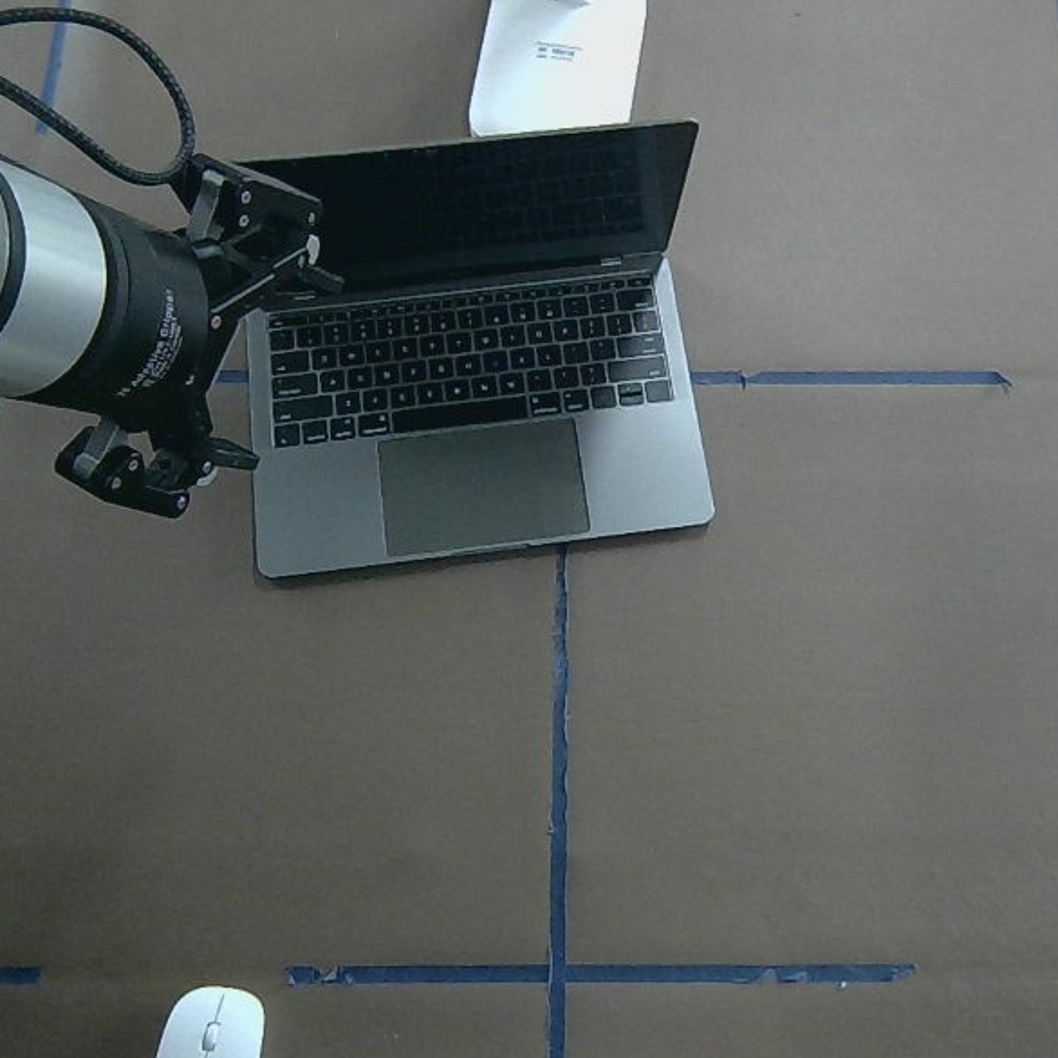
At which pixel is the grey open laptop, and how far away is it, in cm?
(454, 345), 89.5 cm
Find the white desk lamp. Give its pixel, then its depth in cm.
(560, 42), 97.0 cm
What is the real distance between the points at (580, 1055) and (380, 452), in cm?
40.7
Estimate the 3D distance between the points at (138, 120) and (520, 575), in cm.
47.3
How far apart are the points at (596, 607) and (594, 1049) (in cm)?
27.1
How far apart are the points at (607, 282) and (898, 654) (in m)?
0.34
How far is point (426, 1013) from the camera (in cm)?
74.7
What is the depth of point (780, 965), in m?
0.76
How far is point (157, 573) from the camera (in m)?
0.85
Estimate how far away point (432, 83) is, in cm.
98.4
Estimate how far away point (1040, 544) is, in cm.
85.8
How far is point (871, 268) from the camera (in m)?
0.93
